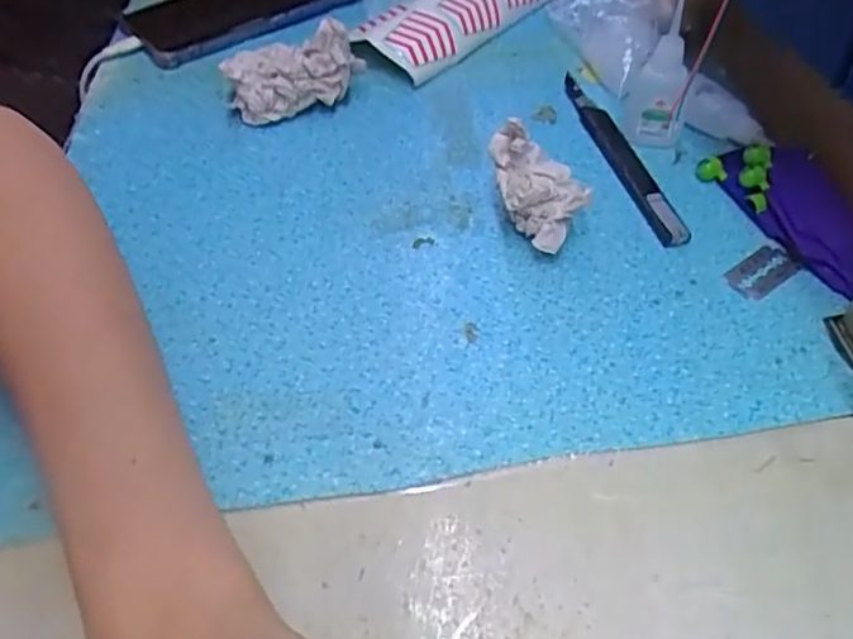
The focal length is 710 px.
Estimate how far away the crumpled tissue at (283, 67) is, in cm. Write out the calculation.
Edge pixels: (231, 109), (360, 58)
Actual span ≈ 8.7 cm
Apparent span = sqrt((360 - 231)^2 + (109 - 58)^2) = 139 px
Distance from the camera = focal length * actual span / apparent span = 710 * 8.7 / 139 = 44.4 cm
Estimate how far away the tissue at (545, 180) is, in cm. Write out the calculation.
Edge pixels: (488, 145), (569, 225)
Actual span ≈ 5.8 cm
Apparent span = sqrt((569 - 488)^2 + (225 - 145)^2) = 114 px
Distance from the camera = focal length * actual span / apparent span = 710 * 5.8 / 114 = 36.1 cm
